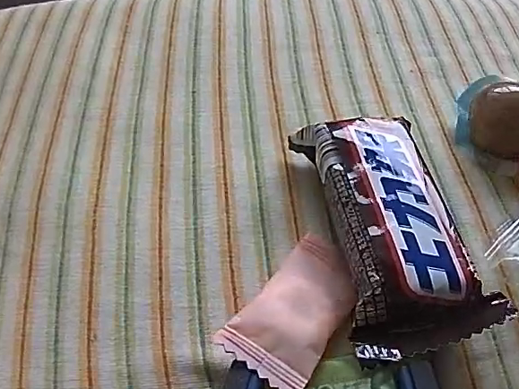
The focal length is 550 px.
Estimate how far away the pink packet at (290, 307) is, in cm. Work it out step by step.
Real size ≈ 2.1 cm
Edges: (263, 286), (331, 340)
Apparent size = √((331 − 263)² + (340 − 286)²) = 87 px
Distance = focal length × real size ÷ apparent size = 550 × 2.1 ÷ 87 = 13.3 cm
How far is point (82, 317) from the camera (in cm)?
12.7
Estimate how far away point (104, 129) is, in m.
0.164
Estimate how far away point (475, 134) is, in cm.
17.6
